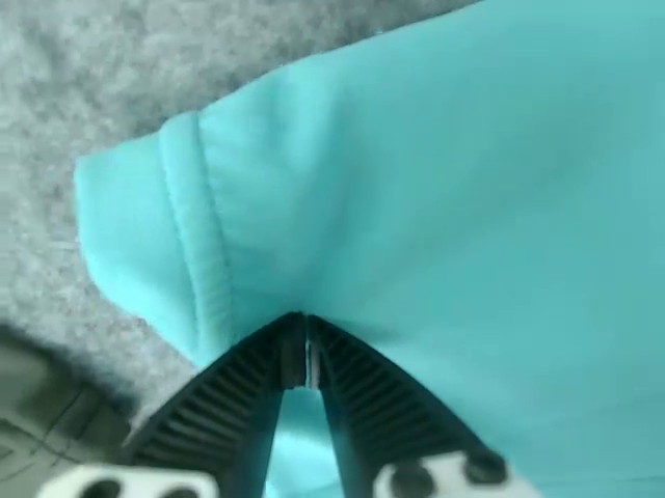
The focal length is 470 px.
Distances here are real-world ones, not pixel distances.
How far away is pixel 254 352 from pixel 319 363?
17 mm

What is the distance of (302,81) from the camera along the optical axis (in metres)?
0.107

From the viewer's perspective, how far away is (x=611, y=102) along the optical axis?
0.106 metres

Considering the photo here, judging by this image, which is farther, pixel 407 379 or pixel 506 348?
pixel 506 348

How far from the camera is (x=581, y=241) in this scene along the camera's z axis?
0.116 meters

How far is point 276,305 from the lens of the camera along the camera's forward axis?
0.407ft

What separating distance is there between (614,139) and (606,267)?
31mm

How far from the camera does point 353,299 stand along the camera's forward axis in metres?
0.123

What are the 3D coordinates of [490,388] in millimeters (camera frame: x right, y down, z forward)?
(44, 38, 130)

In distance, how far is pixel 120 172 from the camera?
4.53 inches

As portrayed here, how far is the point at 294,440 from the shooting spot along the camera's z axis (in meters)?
0.133

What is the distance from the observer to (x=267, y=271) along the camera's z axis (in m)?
0.120

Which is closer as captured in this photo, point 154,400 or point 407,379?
point 407,379

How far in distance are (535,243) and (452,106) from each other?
4.0 centimetres

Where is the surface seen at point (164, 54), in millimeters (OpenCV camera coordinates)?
(-40, -47, 113)

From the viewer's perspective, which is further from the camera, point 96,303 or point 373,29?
point 96,303

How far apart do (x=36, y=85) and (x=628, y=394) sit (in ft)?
0.571

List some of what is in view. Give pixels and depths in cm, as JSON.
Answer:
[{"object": "teal shirt", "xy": [467, 208], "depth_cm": 11.4}]
